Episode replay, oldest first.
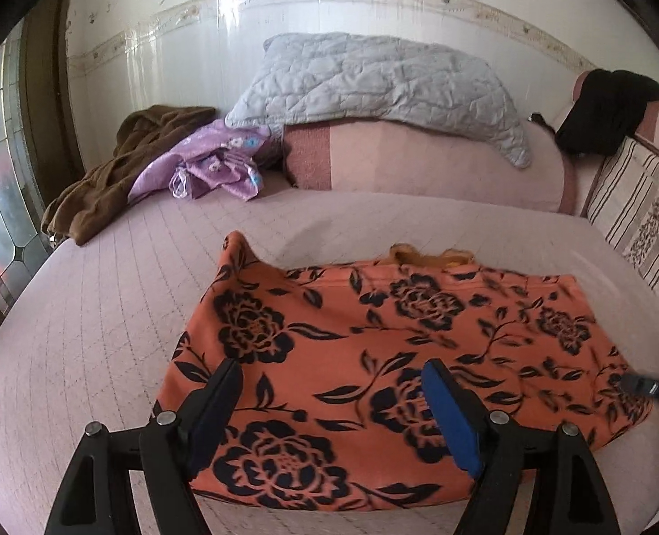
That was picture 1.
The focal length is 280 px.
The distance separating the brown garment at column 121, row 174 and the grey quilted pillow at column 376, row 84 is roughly 547 mm.
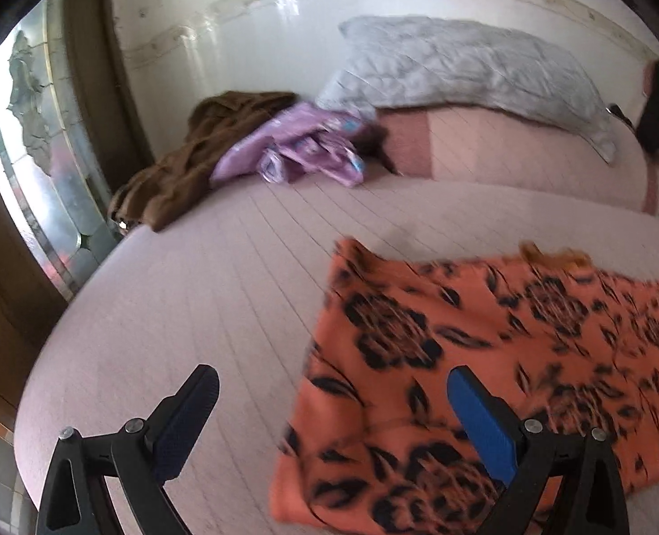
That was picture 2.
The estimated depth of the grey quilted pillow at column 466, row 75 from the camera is 335 mm.
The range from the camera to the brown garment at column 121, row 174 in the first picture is 445 mm.
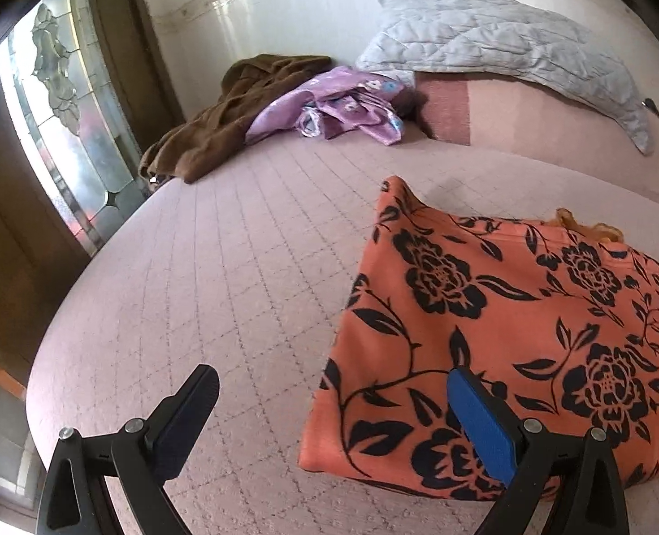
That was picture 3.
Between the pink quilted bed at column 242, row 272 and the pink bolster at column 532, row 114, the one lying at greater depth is the pink bolster.
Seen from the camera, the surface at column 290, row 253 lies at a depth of 263 mm.
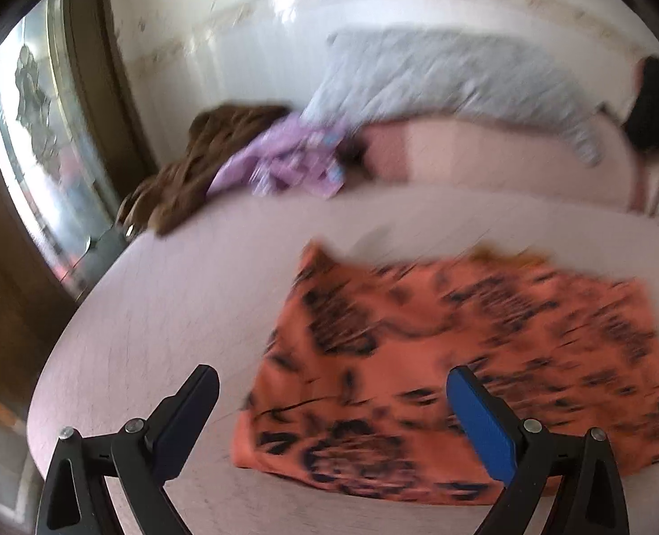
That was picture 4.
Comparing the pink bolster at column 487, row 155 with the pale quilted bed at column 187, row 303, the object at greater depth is the pink bolster.
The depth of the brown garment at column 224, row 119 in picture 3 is 482 mm.
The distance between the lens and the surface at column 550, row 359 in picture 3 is 121 mm.
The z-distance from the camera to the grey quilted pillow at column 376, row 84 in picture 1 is 409 mm.
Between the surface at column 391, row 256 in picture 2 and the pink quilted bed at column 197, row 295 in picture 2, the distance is 227 mm.
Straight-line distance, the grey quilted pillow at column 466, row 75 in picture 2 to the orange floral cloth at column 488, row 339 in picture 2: 427 mm.
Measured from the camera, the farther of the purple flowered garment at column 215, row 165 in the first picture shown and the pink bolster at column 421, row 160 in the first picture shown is the pink bolster.
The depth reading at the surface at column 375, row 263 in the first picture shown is 308 mm.
